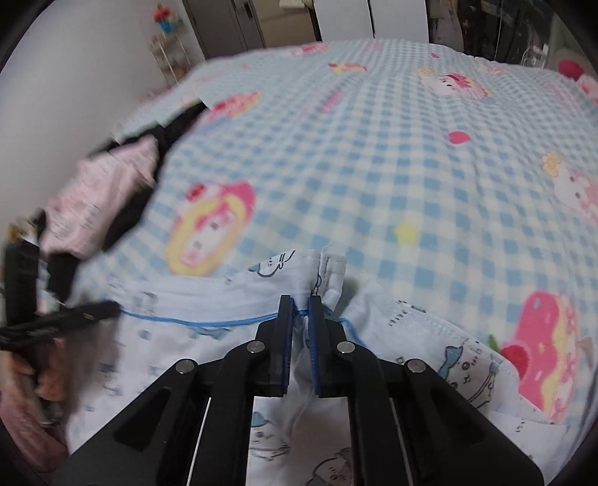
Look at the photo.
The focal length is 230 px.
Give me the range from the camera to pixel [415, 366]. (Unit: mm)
Pixel [415, 366] sits about 65 mm away.

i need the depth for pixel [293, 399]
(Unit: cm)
About 11.2 cm from the camera.

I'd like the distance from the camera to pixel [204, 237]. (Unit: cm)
It's about 20.6 cm away.

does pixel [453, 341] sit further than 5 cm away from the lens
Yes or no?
yes

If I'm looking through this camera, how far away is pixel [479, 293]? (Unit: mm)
Close to 123 mm.

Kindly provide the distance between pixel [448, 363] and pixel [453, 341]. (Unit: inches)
My estimate is 0.6 in.

